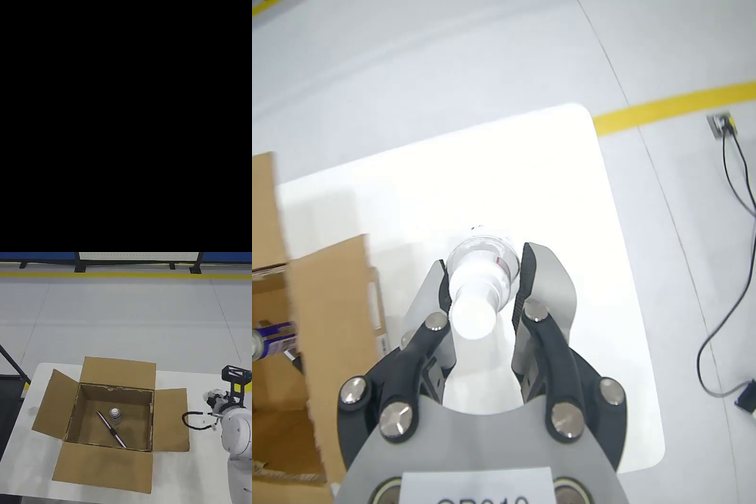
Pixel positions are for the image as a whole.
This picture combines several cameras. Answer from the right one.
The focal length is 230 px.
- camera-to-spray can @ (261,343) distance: 284 mm
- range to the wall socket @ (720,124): 956 mm
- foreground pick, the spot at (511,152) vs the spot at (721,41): The spot at (511,152)
